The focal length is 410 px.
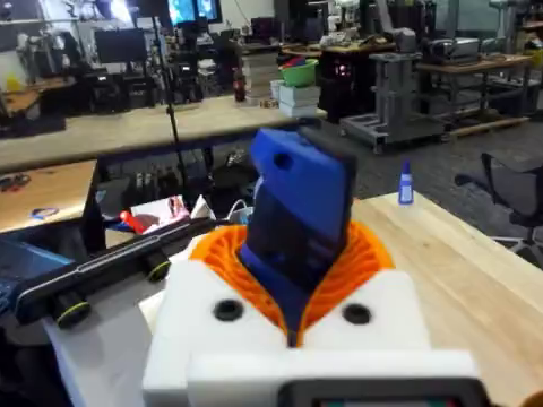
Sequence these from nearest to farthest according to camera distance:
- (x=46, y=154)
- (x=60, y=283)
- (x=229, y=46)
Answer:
(x=60, y=283) → (x=46, y=154) → (x=229, y=46)

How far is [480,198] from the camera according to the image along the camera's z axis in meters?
2.785

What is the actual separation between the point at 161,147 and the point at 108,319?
5.813 feet

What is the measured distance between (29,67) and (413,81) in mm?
3855

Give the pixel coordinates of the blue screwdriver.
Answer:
(300, 215)

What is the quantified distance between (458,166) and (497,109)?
1.668 meters

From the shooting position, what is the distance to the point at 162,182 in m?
3.086

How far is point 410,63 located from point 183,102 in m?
2.317

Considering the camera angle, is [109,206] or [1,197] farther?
[109,206]

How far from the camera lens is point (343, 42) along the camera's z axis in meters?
4.412

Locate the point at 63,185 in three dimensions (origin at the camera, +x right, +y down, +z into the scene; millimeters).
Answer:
(-754, -64, 1526)

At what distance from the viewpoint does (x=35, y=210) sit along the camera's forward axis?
1340 mm

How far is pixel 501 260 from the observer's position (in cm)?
73.0

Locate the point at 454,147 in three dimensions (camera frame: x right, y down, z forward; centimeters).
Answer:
(167.9, -51.6, 374.8)

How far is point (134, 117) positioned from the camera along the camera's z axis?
7.910 ft

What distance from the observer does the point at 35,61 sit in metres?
4.251

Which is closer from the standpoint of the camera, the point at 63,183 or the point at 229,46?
the point at 63,183

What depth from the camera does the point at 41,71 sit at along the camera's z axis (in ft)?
14.076
